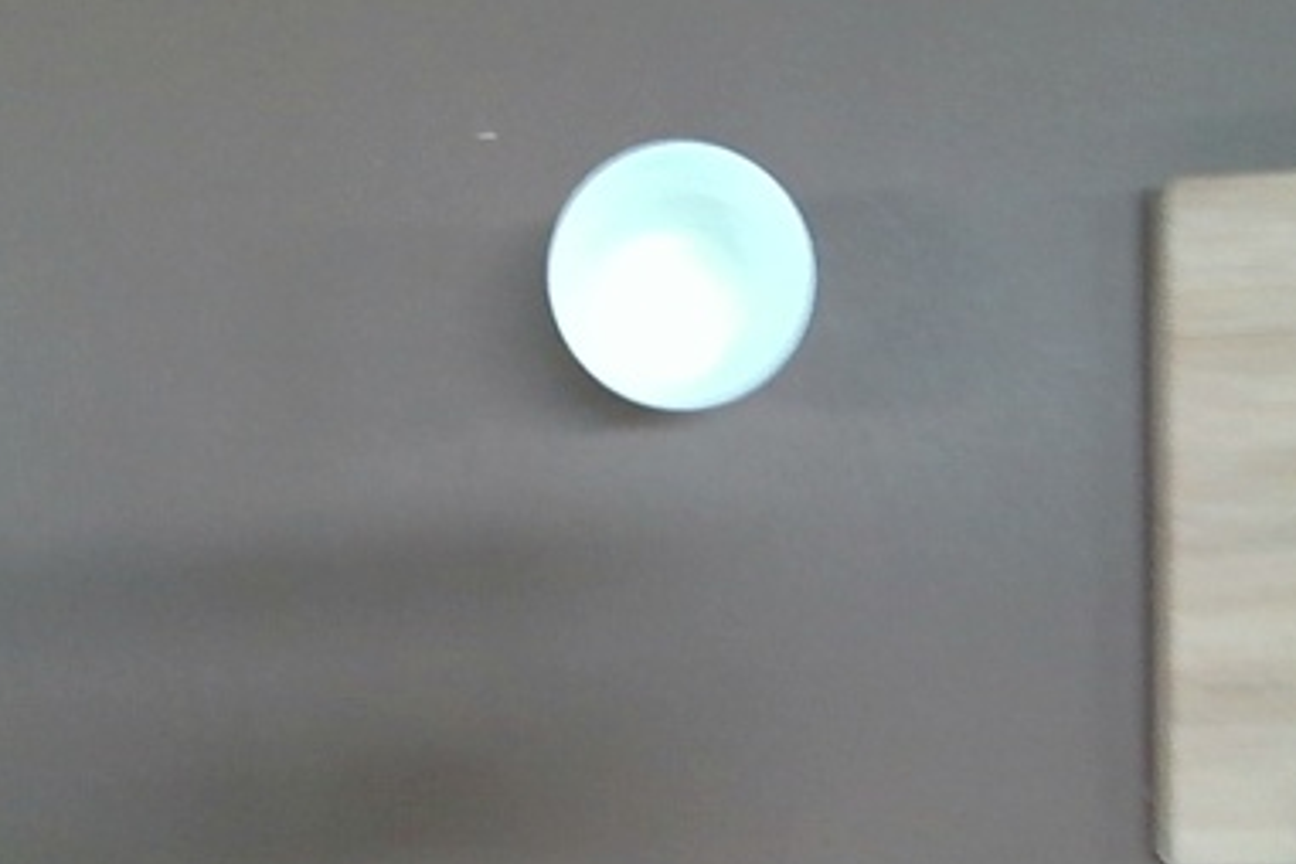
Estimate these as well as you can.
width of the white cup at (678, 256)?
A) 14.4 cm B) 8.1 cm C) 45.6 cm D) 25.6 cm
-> B
